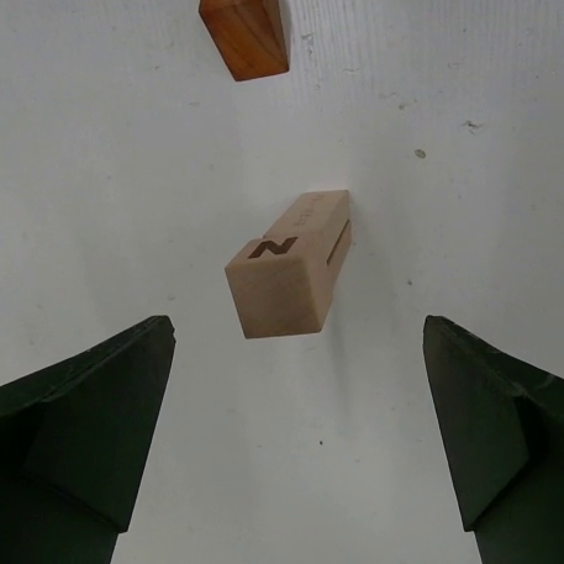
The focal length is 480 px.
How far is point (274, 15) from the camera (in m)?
0.218
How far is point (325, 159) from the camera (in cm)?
25.3
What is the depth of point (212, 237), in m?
0.283
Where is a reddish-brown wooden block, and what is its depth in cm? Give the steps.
Location: (240, 3)
Opposite edges: (207, 28), (280, 18)
Apparent size = sqrt((280 - 207)^2 + (28 - 18)^2) = 74 px
True size: about 3.4 cm
Depth = focal length * true size / apparent size = 480 * 3.4 / 74 = 22.1 cm
